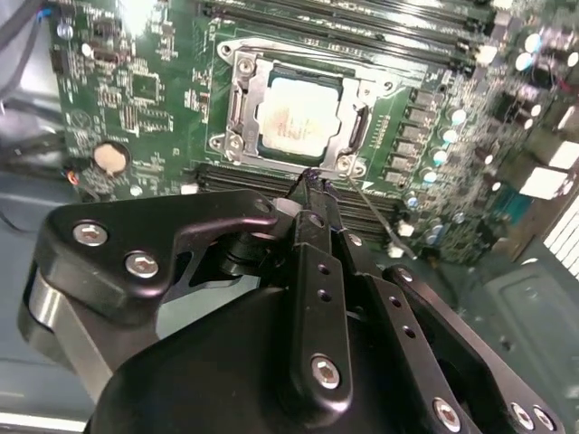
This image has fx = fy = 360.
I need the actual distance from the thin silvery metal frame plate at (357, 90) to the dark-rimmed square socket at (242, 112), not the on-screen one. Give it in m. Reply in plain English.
The vector from the thin silvery metal frame plate at (357, 90) to the dark-rimmed square socket at (242, 112) has a length of 0.067 m.
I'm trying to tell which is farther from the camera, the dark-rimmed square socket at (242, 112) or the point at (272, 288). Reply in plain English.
Between the dark-rimmed square socket at (242, 112) and the point at (272, 288), the one lying at greater depth is the dark-rimmed square socket at (242, 112).
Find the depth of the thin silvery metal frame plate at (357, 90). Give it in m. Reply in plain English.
The thin silvery metal frame plate at (357, 90) sits 0.204 m from the camera.
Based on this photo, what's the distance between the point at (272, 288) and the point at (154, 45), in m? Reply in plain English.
Measured point to point, the point at (272, 288) and the point at (154, 45) are 0.172 m apart.
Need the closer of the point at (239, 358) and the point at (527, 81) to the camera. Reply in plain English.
Between the point at (239, 358) and the point at (527, 81), the one that comes first in depth is the point at (239, 358).
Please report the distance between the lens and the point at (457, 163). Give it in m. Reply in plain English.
The camera is separated from the point at (457, 163) by 0.233 m.
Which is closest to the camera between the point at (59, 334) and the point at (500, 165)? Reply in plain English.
Comparing the point at (59, 334) and the point at (500, 165), the smaller distance from the camera belongs to the point at (59, 334).
